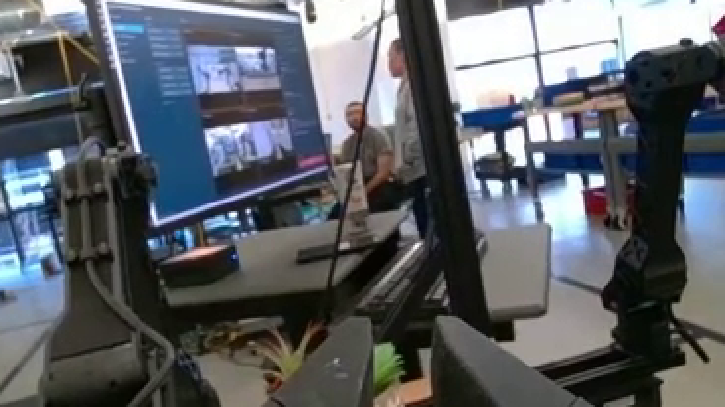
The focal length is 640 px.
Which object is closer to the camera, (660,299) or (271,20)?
(660,299)

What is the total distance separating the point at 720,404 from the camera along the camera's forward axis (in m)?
2.371

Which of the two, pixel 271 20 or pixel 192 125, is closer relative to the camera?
pixel 192 125

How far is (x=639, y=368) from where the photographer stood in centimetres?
82.5

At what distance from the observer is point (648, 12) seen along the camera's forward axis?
19.131 feet

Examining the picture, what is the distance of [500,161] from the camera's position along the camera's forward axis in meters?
5.776

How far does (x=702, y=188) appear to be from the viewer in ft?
18.031

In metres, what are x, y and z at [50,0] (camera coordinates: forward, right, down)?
(4.785, -2.344, -1.514)

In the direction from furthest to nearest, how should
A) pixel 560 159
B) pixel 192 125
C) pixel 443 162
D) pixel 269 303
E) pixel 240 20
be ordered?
pixel 560 159 → pixel 240 20 → pixel 192 125 → pixel 269 303 → pixel 443 162

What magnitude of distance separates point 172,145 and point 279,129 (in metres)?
0.373

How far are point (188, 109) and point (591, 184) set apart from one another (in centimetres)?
500.0

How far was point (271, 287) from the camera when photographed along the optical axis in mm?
1067

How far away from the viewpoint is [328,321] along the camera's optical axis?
1014mm

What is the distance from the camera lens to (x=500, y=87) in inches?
231.62

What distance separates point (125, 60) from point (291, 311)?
0.492 metres

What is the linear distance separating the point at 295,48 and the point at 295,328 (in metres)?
0.784

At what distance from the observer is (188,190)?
45.18 inches

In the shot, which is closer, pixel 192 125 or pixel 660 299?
pixel 660 299

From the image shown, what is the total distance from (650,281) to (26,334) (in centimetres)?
481.4

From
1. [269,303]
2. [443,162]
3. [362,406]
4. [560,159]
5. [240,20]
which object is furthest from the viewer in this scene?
[560,159]

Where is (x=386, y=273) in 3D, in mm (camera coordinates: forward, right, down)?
(1201, 43, 133)

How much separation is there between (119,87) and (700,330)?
2.903 meters

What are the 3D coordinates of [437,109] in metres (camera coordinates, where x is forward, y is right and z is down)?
(0.728, 0.083, -0.104)
